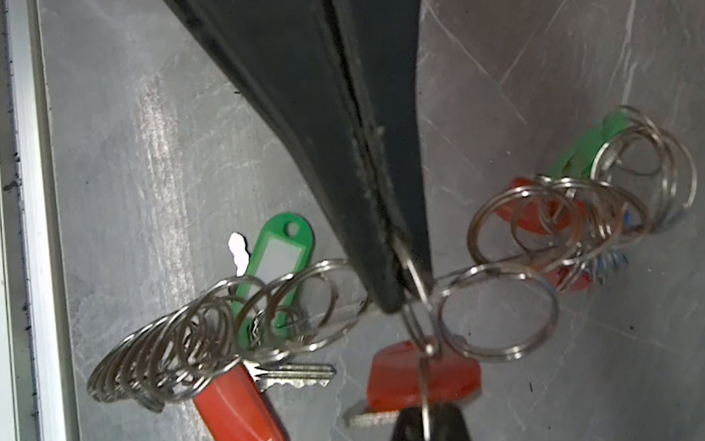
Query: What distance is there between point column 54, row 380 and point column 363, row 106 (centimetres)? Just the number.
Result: 22.2
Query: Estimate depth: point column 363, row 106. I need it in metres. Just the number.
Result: 0.087
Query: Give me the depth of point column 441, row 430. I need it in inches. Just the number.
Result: 3.6
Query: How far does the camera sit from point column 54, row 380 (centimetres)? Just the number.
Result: 26.1
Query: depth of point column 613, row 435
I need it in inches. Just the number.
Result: 9.4
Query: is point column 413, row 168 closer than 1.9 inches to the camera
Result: Nope
